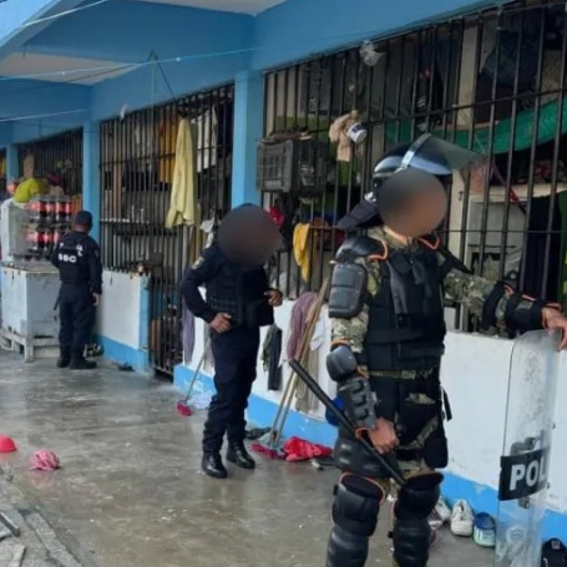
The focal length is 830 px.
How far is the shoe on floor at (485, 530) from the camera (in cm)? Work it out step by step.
Endpoints: (484, 512), (484, 547)
Actual size ≈ 19.4 cm
Size in the image = 547 - 512 = 35 px
Distance from the camera = focal length · actual size / size in the image = 830 · 19.4 / 35 = 460.1 cm
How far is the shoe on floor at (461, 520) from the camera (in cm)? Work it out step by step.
Endpoints: (462, 499), (460, 537)
Actual size ≈ 21.2 cm
Size in the image = √((462 - 460)² + (537 - 499)²) = 38 px
Distance from the camera = focal length · actual size / size in the image = 830 · 21.2 / 38 = 463.1 cm
